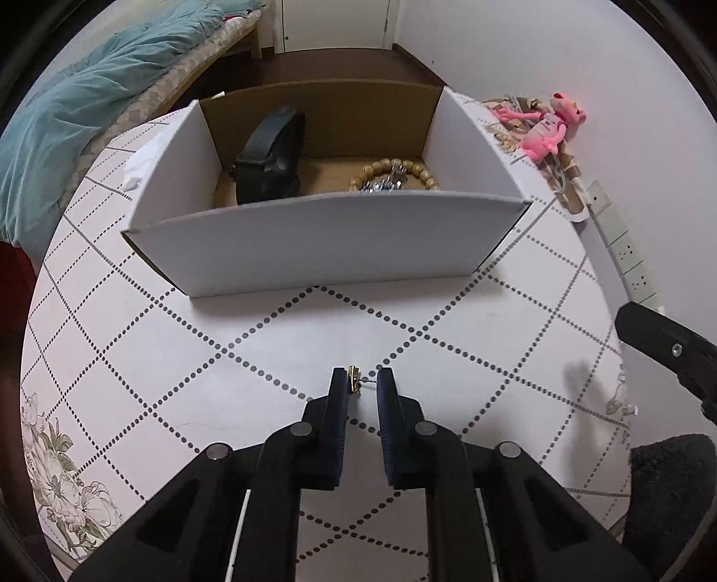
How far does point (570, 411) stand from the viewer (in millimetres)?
131

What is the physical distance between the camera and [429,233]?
0.12 metres

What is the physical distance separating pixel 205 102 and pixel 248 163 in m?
0.07

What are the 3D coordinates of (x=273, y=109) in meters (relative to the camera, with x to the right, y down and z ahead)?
(-0.059, -0.132, 0.145)

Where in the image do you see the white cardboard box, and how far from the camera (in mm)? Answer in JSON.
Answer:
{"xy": [322, 246], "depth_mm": 117}

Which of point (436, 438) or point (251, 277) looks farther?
point (251, 277)

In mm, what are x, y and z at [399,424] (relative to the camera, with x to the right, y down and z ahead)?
(13, 39, 83)

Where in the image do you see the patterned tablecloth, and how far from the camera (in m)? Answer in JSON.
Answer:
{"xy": [269, 340], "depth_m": 0.139}

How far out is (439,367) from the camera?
0.458 feet

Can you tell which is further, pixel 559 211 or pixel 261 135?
pixel 559 211

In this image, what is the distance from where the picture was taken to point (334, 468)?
0.06m

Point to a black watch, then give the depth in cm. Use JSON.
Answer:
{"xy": [269, 157], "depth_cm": 13.1}

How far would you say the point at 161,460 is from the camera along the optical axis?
105mm

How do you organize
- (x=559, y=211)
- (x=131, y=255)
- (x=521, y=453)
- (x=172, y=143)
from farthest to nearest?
1. (x=559, y=211)
2. (x=131, y=255)
3. (x=172, y=143)
4. (x=521, y=453)

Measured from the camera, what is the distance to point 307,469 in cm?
6.3

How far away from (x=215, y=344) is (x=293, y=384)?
5.0 centimetres

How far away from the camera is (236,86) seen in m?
1.09

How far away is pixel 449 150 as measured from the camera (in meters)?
0.16

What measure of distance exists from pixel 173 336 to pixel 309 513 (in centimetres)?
12.2

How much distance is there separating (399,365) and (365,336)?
0.02m

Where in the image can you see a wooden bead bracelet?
[403,173]

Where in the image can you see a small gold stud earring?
[355,378]
